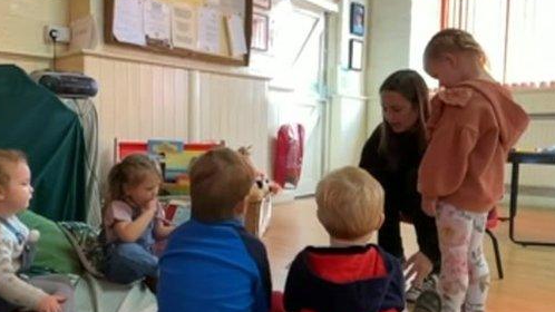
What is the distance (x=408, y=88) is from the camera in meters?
2.05

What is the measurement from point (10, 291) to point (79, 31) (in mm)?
2025

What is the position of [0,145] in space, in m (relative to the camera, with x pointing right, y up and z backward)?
(-1.31, 0.05, -2.33)

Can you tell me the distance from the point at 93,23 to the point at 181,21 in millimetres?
714

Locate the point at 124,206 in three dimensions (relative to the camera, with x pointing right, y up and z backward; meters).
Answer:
(-0.60, -0.20, -1.98)

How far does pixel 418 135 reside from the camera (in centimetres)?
216

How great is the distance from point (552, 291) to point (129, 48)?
2.57 meters

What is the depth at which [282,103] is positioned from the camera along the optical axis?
5.08 meters

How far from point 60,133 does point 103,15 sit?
0.89 meters

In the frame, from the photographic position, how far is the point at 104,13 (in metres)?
3.08

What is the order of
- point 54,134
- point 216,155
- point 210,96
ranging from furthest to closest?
point 210,96
point 54,134
point 216,155

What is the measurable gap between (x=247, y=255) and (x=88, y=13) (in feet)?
7.72

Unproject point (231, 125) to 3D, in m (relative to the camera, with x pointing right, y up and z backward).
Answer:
(-0.37, 0.23, -3.97)

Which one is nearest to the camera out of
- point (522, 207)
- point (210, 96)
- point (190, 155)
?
point (190, 155)

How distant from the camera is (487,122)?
170 cm

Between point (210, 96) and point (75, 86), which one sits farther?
point (210, 96)

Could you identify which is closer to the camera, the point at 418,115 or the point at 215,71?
the point at 418,115

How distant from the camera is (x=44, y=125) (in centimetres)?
252

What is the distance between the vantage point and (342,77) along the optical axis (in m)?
5.83

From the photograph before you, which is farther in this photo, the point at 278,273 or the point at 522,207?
the point at 522,207

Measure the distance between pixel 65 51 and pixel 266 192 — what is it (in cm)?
154

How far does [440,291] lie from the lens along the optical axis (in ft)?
5.93

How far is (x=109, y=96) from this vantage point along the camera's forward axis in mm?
3033
